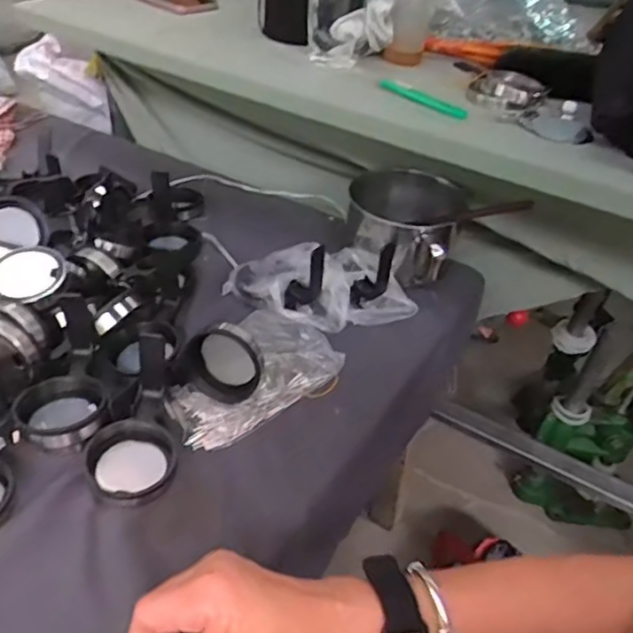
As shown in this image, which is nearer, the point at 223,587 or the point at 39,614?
the point at 223,587

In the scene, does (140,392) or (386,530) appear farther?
(386,530)

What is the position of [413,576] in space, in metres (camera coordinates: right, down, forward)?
(0.060, 0.162, 0.386)

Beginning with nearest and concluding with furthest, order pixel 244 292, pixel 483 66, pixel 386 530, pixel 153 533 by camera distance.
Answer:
pixel 153 533 → pixel 244 292 → pixel 483 66 → pixel 386 530

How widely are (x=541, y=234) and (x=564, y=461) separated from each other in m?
0.417

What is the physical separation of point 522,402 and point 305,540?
2.665 ft

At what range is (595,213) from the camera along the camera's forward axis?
0.599m

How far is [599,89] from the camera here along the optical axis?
0.574 meters

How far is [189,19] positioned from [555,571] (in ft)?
2.654

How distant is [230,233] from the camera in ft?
2.676

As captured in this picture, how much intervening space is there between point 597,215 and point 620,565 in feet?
1.140

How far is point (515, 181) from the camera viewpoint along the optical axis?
0.613 meters

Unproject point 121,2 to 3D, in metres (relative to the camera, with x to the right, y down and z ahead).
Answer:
(-0.280, -0.452, 0.891)

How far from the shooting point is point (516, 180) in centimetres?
61.0

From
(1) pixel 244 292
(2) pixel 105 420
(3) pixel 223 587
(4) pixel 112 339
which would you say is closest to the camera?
(3) pixel 223 587

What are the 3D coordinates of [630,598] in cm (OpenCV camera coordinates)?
(18.4, 16.6, 36.3)

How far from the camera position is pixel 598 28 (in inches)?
30.10

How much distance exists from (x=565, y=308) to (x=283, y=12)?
2.374 ft

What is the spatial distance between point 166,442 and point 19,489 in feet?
0.383

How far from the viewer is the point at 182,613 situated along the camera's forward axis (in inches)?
13.24

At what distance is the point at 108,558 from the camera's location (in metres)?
0.447

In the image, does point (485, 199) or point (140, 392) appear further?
point (485, 199)

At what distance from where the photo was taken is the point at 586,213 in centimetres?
60.1
